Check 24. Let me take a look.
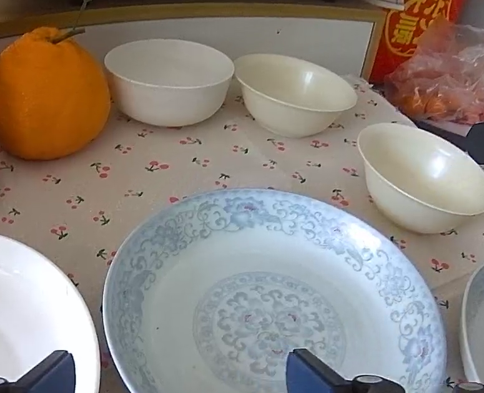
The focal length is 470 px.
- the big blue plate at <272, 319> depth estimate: 0.24 m.
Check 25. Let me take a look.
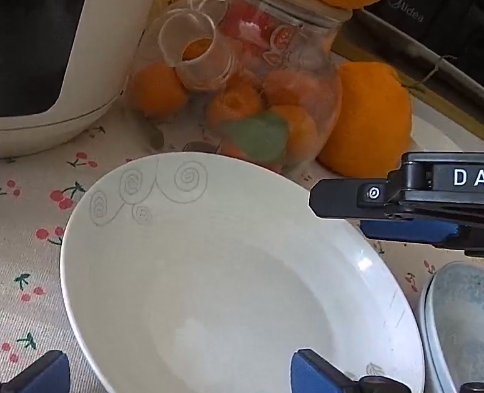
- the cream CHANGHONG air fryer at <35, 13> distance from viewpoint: 0.17 m.
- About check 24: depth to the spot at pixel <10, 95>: 0.28 m.
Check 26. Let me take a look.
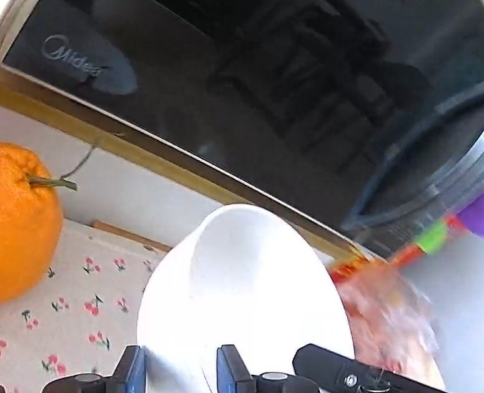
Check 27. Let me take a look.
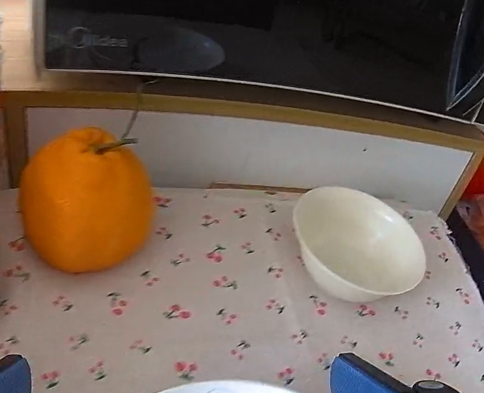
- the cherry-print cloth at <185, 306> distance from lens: 0.31 m.
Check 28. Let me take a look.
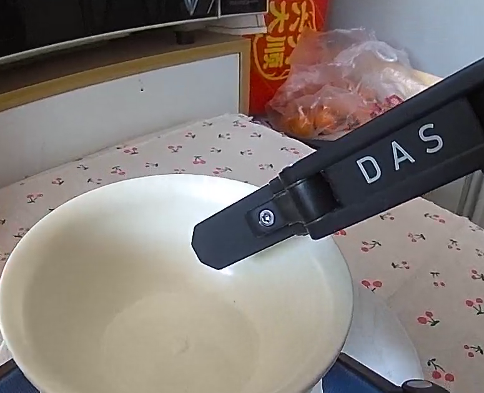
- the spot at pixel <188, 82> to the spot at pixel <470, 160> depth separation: 0.45 m.
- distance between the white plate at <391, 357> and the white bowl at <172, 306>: 0.09 m.
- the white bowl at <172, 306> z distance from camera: 0.17 m.
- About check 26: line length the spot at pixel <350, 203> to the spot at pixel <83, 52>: 0.28 m.
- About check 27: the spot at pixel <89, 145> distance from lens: 0.28 m.
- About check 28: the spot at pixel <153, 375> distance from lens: 0.14 m.
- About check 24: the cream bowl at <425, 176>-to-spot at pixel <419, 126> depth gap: 0.31 m.
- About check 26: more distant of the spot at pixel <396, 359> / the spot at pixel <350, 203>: The spot at pixel <396, 359>.
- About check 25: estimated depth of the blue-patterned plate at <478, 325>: 0.30 m.
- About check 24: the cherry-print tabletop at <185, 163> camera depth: 0.35 m.
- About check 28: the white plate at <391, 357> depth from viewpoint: 0.18 m.
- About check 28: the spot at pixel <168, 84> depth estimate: 0.50 m.
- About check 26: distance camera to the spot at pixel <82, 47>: 0.24 m.
